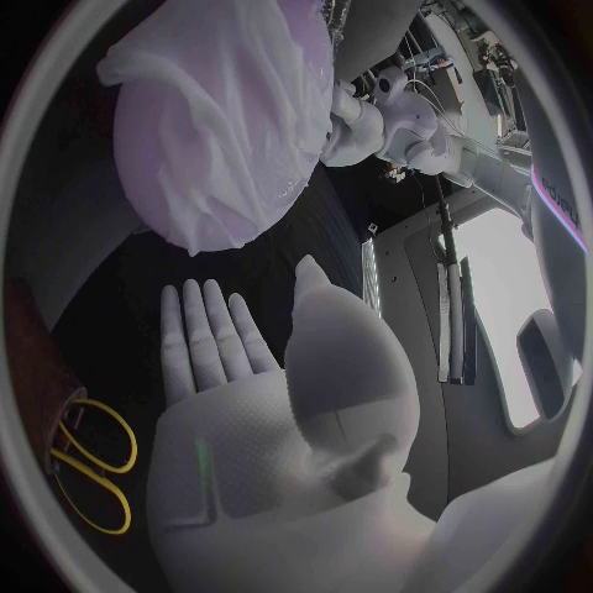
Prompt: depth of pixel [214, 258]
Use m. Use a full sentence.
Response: The camera is separated from pixel [214, 258] by 0.65 m.

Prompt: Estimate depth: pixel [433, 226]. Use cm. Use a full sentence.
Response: Relative to the camera, pixel [433, 226] sits at a depth of 172 cm.

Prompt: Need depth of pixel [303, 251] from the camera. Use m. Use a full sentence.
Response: The distance between the lens and pixel [303, 251] is 1.15 m.

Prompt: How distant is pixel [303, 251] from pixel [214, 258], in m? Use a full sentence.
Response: The segment joining pixel [214, 258] and pixel [303, 251] has a length of 0.66 m.

